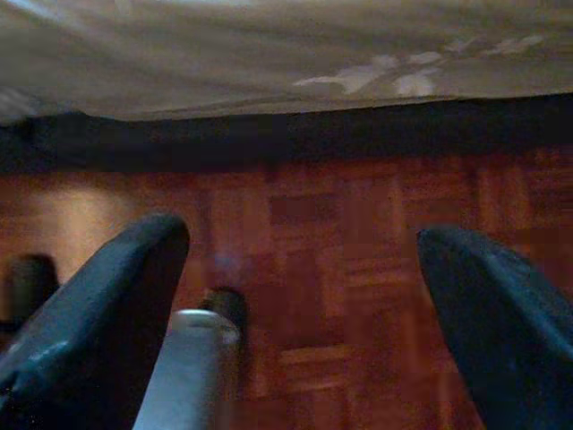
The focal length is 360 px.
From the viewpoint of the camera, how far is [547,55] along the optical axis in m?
0.398

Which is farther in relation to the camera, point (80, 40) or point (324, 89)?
point (324, 89)

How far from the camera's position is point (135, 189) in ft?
2.132

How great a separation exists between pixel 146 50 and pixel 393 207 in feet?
1.737

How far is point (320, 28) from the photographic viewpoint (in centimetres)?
29.2

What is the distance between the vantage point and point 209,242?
0.665 m

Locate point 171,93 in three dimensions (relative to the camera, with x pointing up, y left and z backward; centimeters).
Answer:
(10.8, 10.4, -32.7)

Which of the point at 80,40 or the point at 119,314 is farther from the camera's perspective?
the point at 80,40

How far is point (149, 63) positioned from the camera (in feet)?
0.942

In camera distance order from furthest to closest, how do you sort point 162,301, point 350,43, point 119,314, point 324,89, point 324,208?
point 324,208
point 324,89
point 350,43
point 162,301
point 119,314

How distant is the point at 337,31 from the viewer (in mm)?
301

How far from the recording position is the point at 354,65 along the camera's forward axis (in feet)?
1.183

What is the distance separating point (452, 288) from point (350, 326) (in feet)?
2.102

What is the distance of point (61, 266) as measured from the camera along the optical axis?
648mm

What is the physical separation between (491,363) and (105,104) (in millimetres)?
349

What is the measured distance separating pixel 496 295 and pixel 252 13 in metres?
0.267

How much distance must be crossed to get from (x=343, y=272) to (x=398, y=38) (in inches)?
17.77

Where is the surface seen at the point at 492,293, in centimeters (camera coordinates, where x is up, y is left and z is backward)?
(-1.5, -3.9, -6.8)

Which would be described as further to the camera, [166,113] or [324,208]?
[324,208]

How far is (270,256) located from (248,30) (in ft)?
1.509

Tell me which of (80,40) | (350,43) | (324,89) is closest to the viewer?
(80,40)

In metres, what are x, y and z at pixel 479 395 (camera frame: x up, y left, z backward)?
(-0.038, -0.040, -0.074)

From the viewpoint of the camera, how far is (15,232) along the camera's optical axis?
64.4 centimetres
